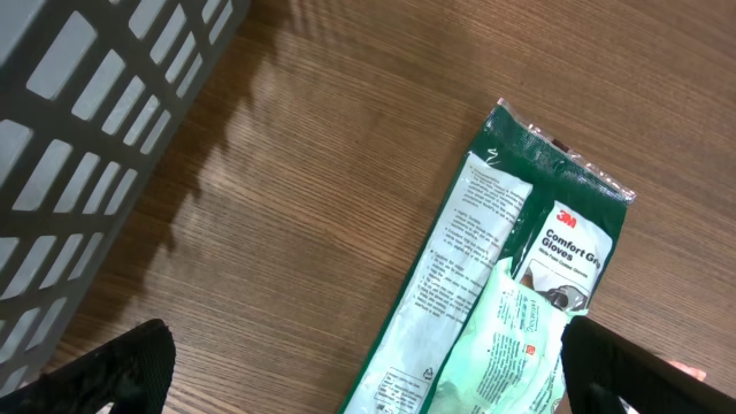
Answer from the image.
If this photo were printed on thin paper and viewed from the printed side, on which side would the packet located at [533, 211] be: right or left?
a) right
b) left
a)
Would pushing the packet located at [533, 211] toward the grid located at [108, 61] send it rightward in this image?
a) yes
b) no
b)
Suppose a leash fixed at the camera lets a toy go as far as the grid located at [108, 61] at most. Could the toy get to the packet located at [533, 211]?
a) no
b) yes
a)
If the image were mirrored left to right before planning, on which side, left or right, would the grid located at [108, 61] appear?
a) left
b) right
b)
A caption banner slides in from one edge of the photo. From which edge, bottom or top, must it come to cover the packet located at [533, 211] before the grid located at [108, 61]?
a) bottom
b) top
a)
